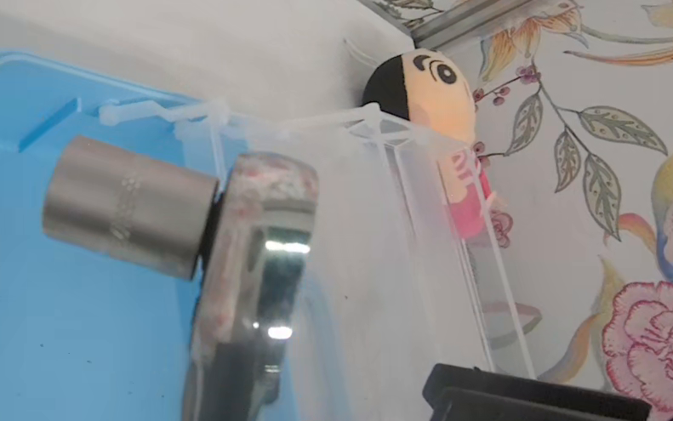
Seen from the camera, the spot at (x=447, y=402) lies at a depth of 20.4 cm.
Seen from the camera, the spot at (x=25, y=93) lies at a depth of 22.1 cm.
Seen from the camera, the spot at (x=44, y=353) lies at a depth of 24.8 cm.
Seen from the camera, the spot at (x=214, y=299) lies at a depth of 8.4 cm.
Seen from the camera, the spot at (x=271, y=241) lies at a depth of 8.4 cm.
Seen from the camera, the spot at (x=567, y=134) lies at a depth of 72.8 cm.
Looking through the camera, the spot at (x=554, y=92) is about 74.1 cm away.
